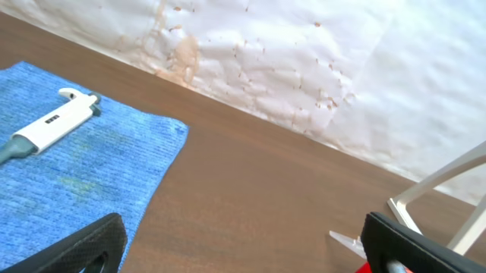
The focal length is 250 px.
The horizontal offset in the image from the tool tip to the cloth at (90, 182) is 7.1 in to the left.
From the hand's current position, the pipette at (49, 130) is to the left.
Depth-wise, along the approach, the pipette at (49, 130) lies in front of the fingers by 7.1 in.
